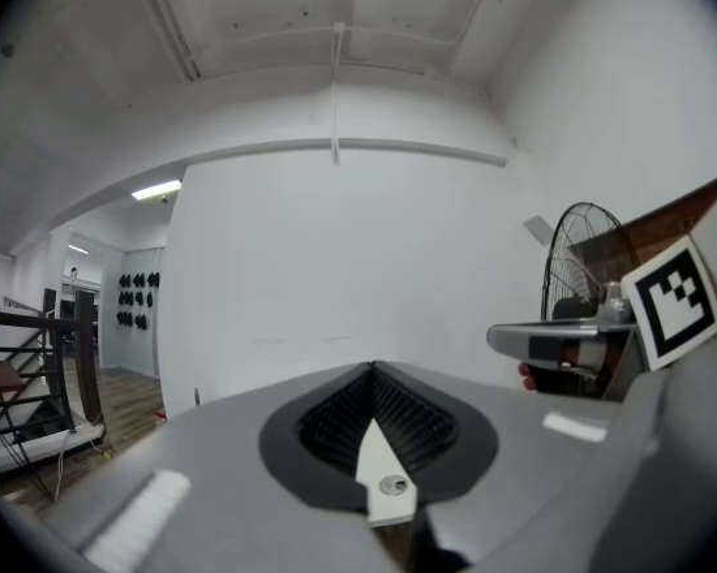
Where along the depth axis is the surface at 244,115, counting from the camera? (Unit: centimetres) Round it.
100 centimetres
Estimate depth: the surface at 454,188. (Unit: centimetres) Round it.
105 centimetres
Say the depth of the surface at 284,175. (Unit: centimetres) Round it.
98 centimetres
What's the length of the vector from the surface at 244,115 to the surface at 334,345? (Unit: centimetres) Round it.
166 centimetres
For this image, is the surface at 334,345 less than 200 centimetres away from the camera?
yes
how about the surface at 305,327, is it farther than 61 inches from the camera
no
